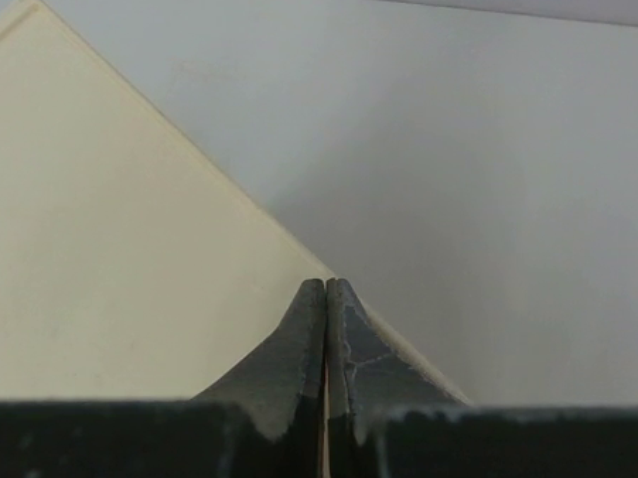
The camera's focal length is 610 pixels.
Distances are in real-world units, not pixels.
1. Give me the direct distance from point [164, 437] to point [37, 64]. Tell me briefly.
Best guess: 8.4 inches.
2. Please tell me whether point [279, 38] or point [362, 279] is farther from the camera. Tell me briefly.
Probably point [279, 38].
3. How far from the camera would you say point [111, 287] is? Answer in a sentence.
Point [111, 287] sits about 6.7 inches away.
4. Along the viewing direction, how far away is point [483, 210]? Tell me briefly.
Looks like 15.8 inches.
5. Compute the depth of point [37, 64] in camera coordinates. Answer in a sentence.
The depth is 8.4 inches.
